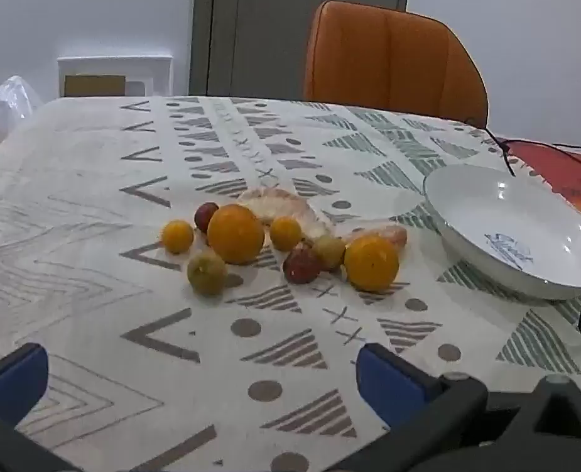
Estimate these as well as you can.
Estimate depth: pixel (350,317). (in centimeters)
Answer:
Close to 30.0 cm.
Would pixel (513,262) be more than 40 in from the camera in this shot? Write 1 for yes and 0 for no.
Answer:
0
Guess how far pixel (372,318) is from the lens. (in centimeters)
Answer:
Its depth is about 30.1 cm.
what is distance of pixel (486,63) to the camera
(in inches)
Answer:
Estimated at 54.6 in.
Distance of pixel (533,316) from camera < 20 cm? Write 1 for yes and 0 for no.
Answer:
0
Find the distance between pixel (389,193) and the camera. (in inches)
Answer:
18.4 in.
